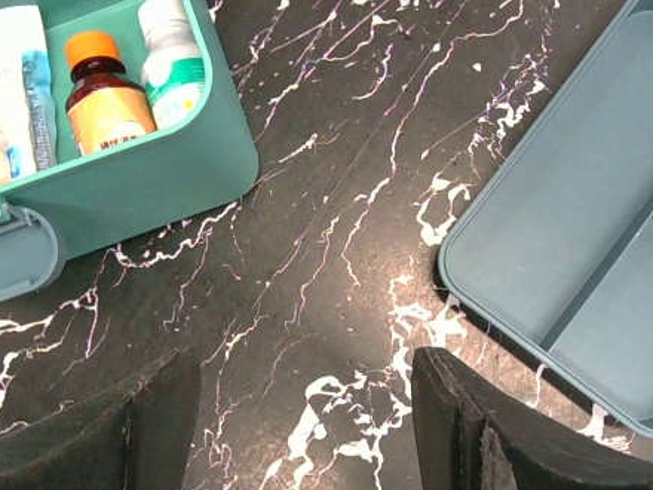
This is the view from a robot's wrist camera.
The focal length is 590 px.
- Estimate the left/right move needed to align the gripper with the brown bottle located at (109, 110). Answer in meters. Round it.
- Best guess: 0.11 metres to the left.
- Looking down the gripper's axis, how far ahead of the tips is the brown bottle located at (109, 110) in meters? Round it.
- 0.19 metres.
